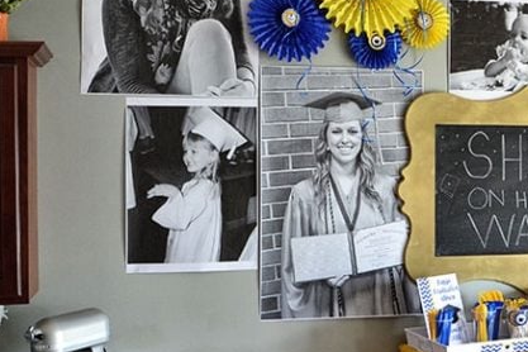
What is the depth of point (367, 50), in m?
3.81
